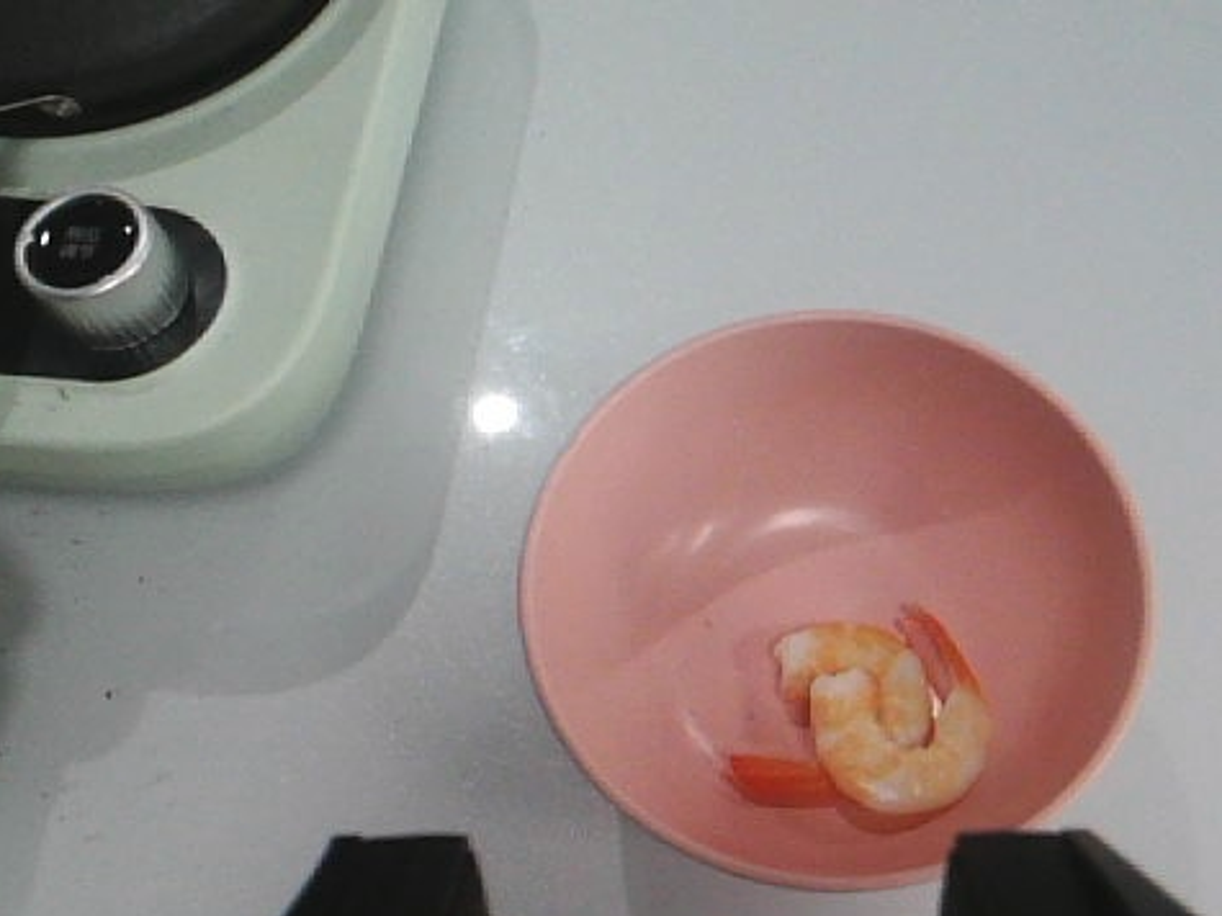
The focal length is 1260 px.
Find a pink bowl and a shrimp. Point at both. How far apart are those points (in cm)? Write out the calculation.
Pink bowl: pixel (803, 469), depth ≈ 32.1 cm
Shrimp: pixel (893, 760), depth ≈ 29.3 cm
Offset in the image plane ≈ 7.2 cm
Depth offset = 32.1 − 29.3 = 2.8 cm
Straight-line distance = √(offset in the image plane² + depth offset²) = √(7.2² + 2.8²) = 7.7 cm
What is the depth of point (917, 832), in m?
0.28
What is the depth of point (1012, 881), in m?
0.10
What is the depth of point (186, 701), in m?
0.33
